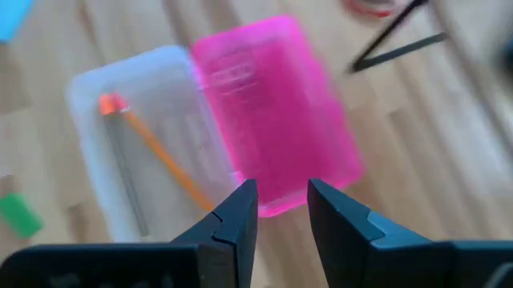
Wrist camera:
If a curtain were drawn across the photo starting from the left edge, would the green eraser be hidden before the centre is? Yes.
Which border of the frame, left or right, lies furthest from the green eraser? Right.
